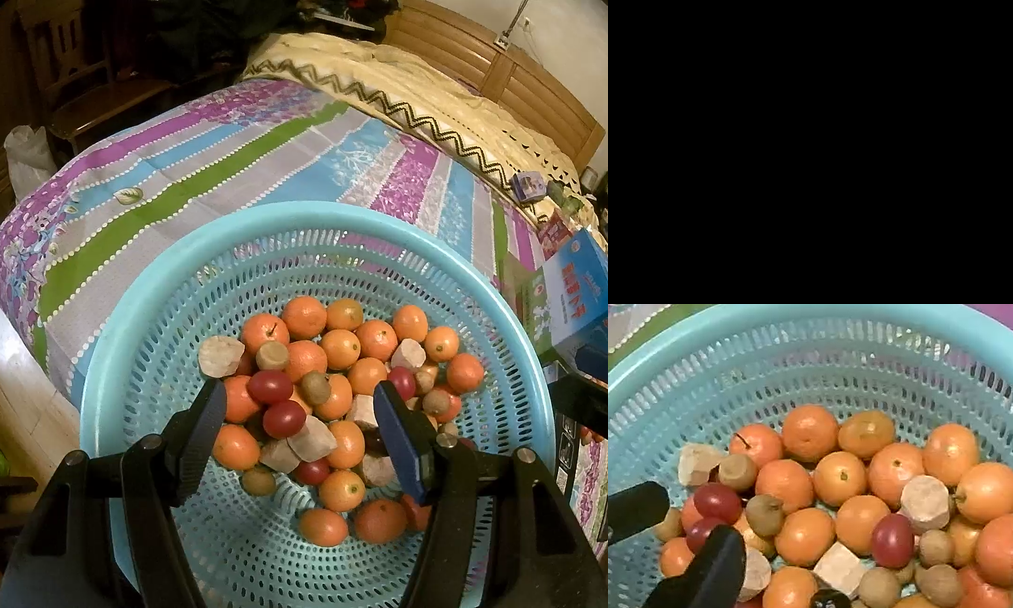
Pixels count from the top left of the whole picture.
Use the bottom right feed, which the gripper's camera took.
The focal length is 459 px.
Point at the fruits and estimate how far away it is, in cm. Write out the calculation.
Pixel: (853, 537)
Opposite edges: (846, 547), (873, 495)
Apparent size = sqrt((873 - 846)^2 + (547 - 495)^2) = 59 px
Actual size: about 3.6 cm
Depth = focal length * actual size / apparent size = 459 * 3.6 / 59 = 28.0 cm
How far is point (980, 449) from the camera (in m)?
0.28
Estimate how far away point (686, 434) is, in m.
0.32
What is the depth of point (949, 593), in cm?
23.5
